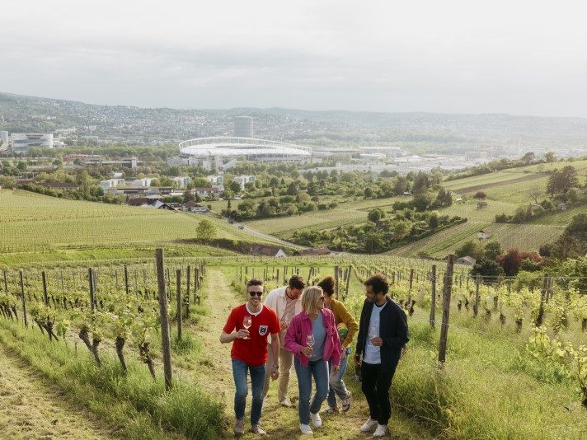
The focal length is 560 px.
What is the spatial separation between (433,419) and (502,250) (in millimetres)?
51283

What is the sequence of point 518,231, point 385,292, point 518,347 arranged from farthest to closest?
point 518,231 > point 518,347 > point 385,292

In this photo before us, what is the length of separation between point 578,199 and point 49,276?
57548 millimetres

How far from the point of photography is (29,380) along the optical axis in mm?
7543

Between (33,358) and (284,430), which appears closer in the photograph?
(284,430)

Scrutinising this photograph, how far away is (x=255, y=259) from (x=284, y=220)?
34611 mm

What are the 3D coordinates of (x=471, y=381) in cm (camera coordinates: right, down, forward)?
(189, 172, 590)

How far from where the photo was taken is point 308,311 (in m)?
5.46

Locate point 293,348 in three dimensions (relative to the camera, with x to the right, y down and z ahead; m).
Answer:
(0.00, 1.27, 5.51)

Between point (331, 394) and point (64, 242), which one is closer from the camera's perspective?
point (331, 394)

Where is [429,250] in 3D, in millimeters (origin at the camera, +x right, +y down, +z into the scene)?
(14346, 3254, 58527)

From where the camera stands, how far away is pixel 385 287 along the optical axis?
545 centimetres

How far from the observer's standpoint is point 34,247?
45.0 metres

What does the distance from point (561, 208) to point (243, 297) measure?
53.8 meters

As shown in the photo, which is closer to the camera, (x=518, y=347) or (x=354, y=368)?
(x=354, y=368)

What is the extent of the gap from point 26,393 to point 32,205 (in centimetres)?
6659

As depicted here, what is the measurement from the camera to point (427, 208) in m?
75.9

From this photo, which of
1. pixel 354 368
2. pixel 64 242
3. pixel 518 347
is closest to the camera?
pixel 354 368

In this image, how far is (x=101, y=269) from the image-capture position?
3124 centimetres

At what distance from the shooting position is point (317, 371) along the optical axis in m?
5.72

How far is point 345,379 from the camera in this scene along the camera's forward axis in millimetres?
7612

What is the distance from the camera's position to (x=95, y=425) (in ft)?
19.6

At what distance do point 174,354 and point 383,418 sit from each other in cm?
434
